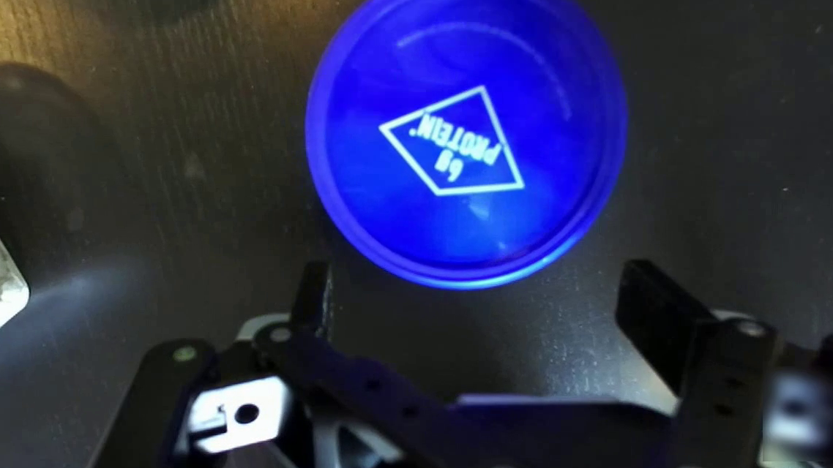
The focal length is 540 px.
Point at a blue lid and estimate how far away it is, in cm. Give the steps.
Pixel: (465, 118)
Edge pixels: (350, 241), (581, 11)
Size in pixels = √((581 - 350)² + (241 - 11)²) = 326 px
Real size ≈ 8.5 cm
Depth = focal length · real size / size in pixels = 540 · 8.5 / 326 = 14.1 cm
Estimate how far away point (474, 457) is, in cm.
7.3
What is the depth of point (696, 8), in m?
0.20
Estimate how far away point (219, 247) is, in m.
0.21
